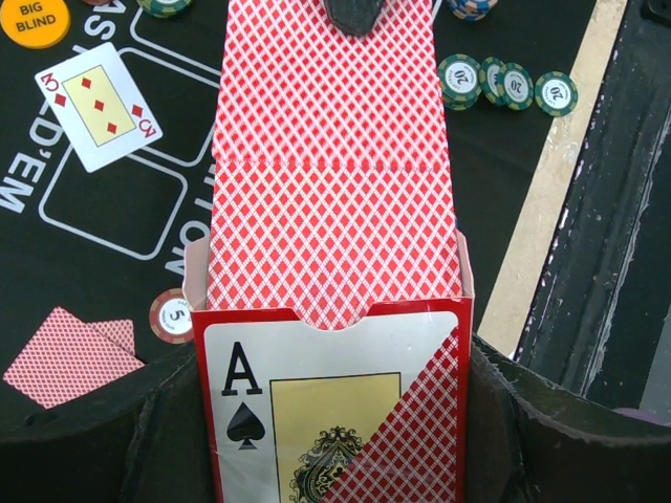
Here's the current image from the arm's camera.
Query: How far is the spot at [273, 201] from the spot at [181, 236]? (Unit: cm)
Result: They're about 26.2 centimetres apart.
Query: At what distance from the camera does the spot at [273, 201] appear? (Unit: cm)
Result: 11.2 centimetres or so.
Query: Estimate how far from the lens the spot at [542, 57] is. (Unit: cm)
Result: The camera is 38.1 centimetres from the spot at [542, 57].
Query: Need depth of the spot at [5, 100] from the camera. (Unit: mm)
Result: The spot at [5, 100] sits about 359 millimetres away.
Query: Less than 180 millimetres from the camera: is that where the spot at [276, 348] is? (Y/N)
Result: Y
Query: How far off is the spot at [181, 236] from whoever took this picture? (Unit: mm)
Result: 353 millimetres or so.
